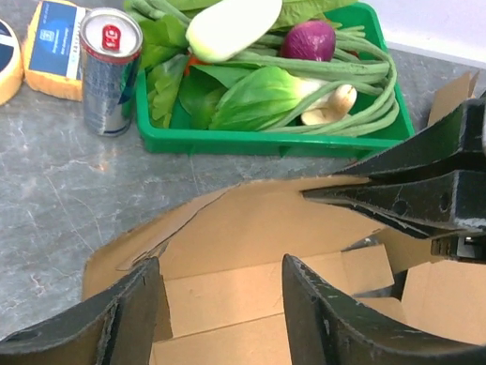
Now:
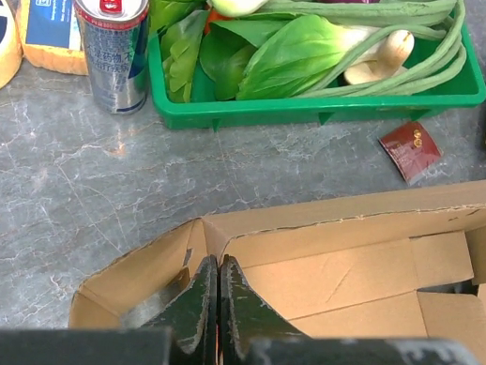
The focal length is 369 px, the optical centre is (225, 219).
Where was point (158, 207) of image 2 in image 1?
[134, 219]
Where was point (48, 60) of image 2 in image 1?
[46, 85]
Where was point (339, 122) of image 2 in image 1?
[296, 156]
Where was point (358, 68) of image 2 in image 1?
[313, 112]
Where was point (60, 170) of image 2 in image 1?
[48, 180]
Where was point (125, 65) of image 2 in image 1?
[116, 92]
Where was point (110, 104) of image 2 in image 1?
[98, 126]
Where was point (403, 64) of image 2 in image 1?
[349, 112]
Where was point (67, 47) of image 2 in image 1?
[64, 75]
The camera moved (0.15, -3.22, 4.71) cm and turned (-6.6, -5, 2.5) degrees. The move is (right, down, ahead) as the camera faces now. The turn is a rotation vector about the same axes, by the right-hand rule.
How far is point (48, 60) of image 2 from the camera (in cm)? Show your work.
Same point in image 1: (46, 85)
Lens distortion: small
Without the rotation = (46, 85) rotated by (6.6, 5, -2.5) degrees = (70, 48)
Shift in x = 70 - 48 = 22 px
Pixels from centre = 70 - 225 = -155 px
Depth = (focal length * move right - pixels from centre * move ahead) / shift = (369 * 0.15 - (-155) * 4.71) / 22 = (55.35 - (-730.05)) / 22 = 785.4 / 22 = 35.7 cm
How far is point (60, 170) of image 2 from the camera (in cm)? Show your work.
Same point in image 1: (48, 180)
Lens distortion: small
Without the rotation = (48, 180) rotated by (6.6, 5, -2.5) degrees = (81, 146)
Shift in y = 146 - 170 = -24 px
Pixels from centre = 146 - 219 = -73 px
Depth = (focal length * move down - pixels from centre * move ahead) / shift = (369 * (-3.22) - (-73) * 4.71) / (-24) = (-1188.18 - (-343.83)) / (-24) = -844.35 / (-24) = 35.2 cm
